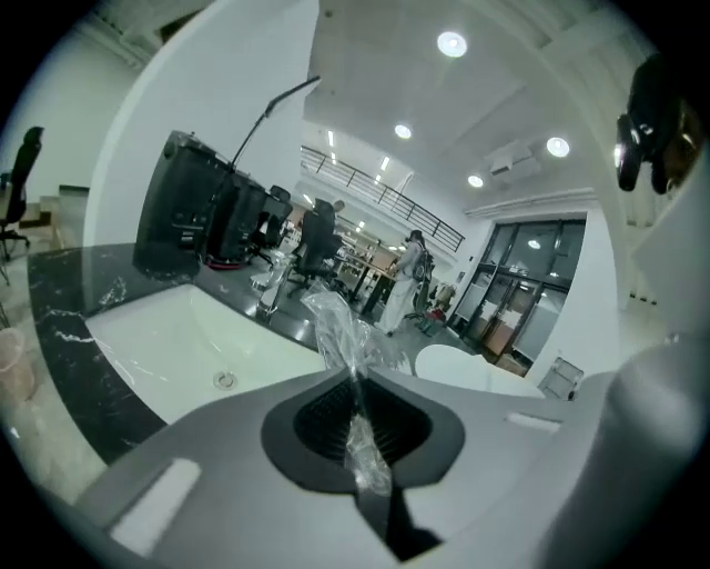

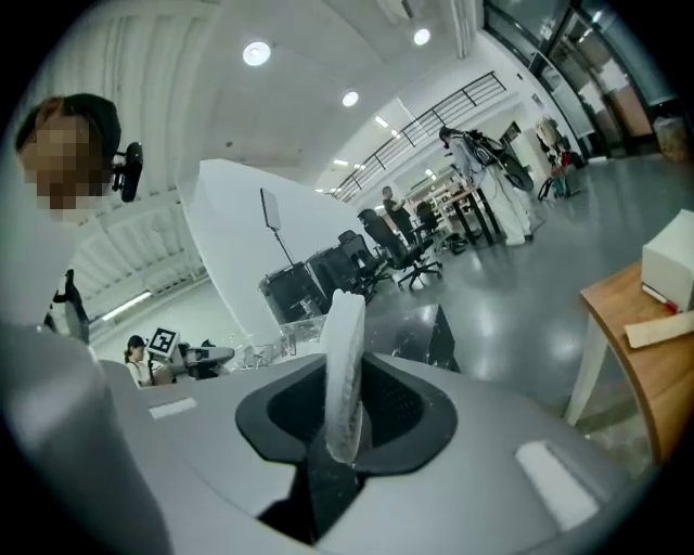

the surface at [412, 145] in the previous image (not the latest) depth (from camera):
4.54 meters
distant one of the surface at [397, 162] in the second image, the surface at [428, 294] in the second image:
the surface at [397, 162] in the second image
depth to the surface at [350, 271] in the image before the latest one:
5.61 meters
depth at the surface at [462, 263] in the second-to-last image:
5.48 meters
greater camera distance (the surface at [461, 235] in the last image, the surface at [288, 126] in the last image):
the surface at [288, 126] in the last image
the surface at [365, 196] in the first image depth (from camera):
5.38 meters
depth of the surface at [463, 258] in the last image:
1.88 meters
